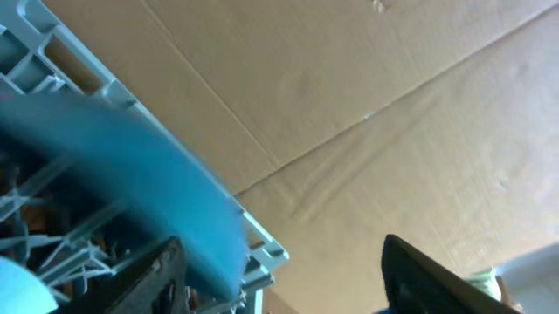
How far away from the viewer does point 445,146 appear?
1.224 feet

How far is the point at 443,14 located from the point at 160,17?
0.290 m

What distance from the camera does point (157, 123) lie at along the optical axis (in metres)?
0.335

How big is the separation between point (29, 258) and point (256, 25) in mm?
293

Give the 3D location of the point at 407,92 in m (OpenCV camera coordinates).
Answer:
(0.154, -0.075, 0.333)

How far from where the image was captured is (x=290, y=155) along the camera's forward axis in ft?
1.225

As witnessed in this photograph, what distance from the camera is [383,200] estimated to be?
16.45 inches

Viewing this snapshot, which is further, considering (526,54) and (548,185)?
(548,185)

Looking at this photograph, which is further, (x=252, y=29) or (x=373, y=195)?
(x=373, y=195)

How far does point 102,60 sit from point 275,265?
0.348m

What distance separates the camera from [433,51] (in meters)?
0.310

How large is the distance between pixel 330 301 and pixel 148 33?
0.543 metres

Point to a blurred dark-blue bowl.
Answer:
(114, 174)

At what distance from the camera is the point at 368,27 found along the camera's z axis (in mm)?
295

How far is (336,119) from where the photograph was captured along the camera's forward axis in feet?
1.143

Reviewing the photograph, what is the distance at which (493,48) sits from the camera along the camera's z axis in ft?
1.020

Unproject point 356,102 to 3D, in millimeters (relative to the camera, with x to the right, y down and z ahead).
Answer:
(95, -64, 338)

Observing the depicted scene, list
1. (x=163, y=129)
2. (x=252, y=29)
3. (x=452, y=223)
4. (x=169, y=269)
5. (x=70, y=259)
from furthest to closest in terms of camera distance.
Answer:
(x=452, y=223)
(x=163, y=129)
(x=252, y=29)
(x=70, y=259)
(x=169, y=269)
